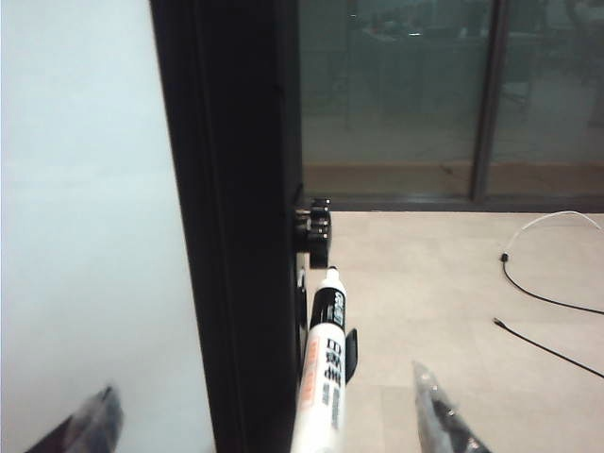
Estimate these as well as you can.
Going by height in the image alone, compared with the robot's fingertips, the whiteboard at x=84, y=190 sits higher.
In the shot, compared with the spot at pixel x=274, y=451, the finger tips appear higher.
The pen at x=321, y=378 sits 53 millimetres from the gripper's fingertips.
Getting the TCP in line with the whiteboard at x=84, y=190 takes 65 millimetres left and 18 millimetres up.
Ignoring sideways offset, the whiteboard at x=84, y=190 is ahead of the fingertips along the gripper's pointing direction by 62 millimetres.
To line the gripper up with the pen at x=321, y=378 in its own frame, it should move 13 millimetres right and 38 millimetres down.
